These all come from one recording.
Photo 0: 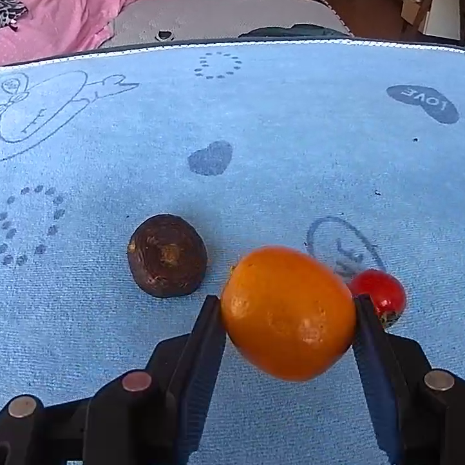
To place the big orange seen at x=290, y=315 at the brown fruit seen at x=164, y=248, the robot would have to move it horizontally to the left in the image.
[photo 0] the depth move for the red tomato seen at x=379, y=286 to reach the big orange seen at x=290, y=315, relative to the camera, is closer
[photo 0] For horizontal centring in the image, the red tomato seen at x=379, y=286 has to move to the left.
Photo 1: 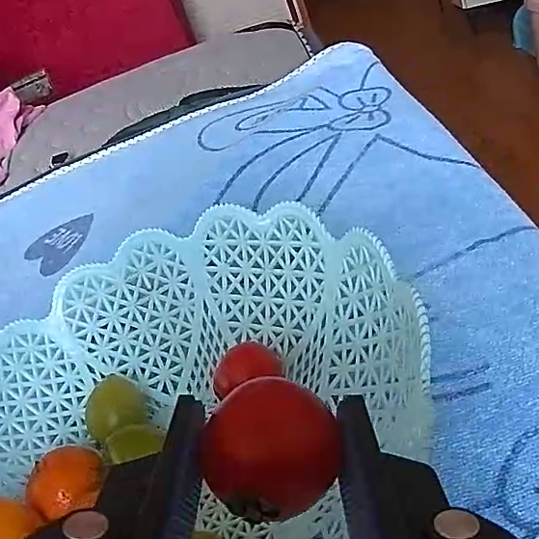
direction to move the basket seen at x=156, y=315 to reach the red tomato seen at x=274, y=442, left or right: right
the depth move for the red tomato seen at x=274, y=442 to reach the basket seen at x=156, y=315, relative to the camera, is farther
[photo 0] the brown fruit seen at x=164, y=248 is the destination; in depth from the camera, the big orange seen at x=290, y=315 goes farther
